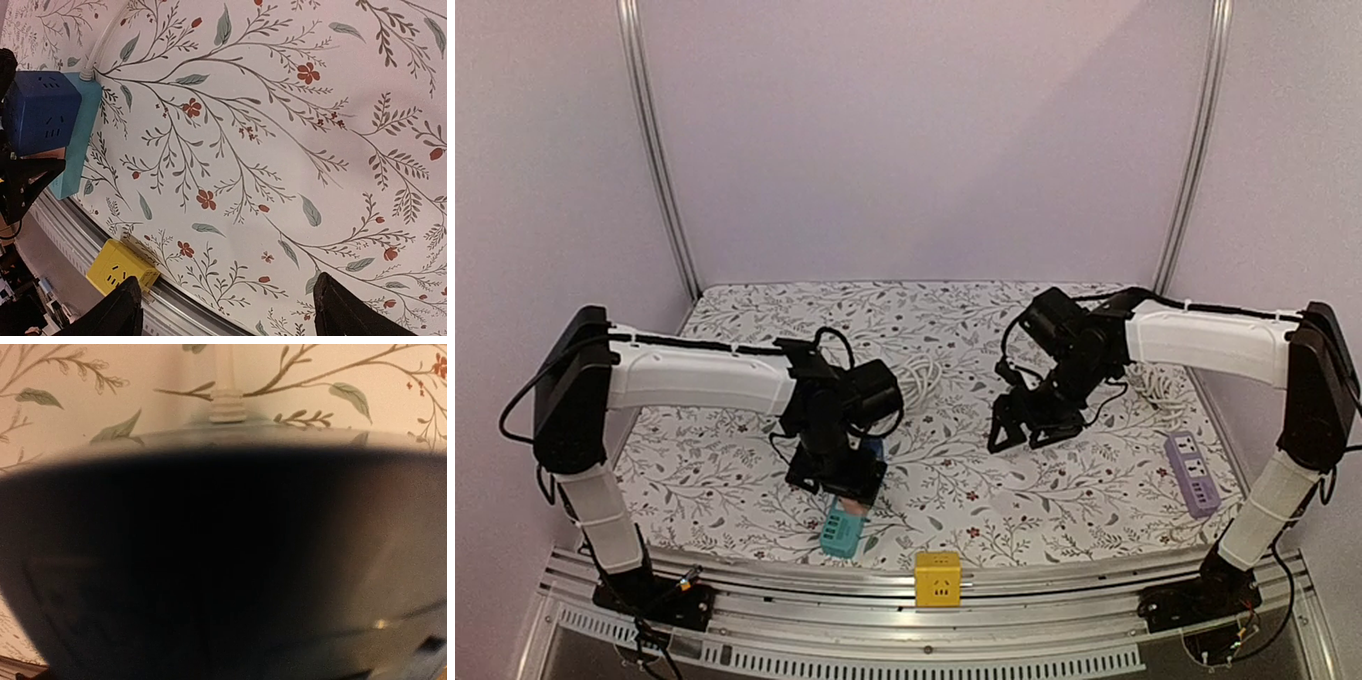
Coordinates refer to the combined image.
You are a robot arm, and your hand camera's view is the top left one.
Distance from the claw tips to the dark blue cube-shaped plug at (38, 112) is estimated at 188 millimeters.
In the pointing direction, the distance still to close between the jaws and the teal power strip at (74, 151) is 151 millimeters.
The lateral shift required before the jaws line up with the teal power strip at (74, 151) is 166 millimeters left.
